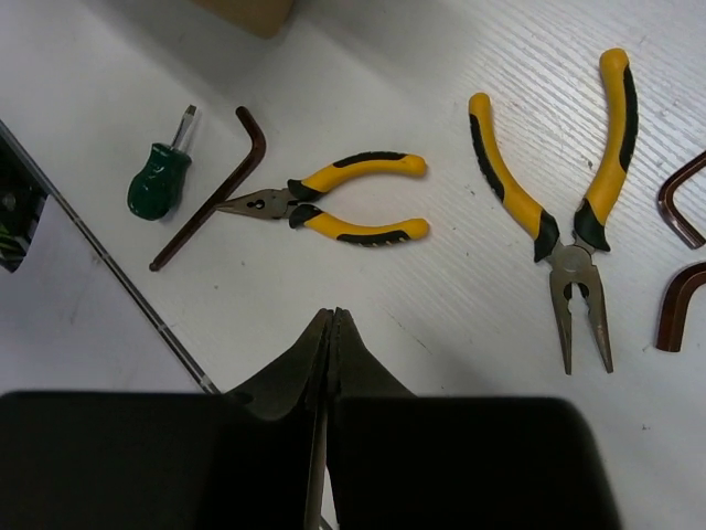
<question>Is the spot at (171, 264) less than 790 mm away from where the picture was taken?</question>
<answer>Yes.</answer>
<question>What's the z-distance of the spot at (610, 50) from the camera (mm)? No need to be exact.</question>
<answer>Roughly 206 mm.</answer>
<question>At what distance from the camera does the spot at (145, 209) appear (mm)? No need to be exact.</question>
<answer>Roughly 340 mm.</answer>
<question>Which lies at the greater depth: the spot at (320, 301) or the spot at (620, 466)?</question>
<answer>The spot at (320, 301).</answer>
